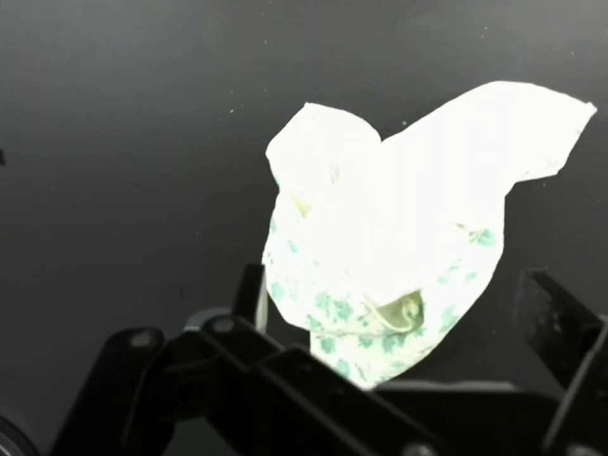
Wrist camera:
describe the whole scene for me A crumpled white fabric item with a green leafy or floral print lies on a dark, plain surface. Black gripper parts stick in from the bottom and lower right. The fabric is very bright and mostly washed out at the top.
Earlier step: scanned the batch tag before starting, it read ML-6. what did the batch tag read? ML-6
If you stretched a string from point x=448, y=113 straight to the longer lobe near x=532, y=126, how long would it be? 5.3cm
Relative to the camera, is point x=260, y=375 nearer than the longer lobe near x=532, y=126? Yes
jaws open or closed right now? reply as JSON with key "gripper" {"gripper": "open"}
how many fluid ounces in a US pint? A US pint is 16 US fluid ounces.
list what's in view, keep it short printed white fabric, dark surface, black gripper
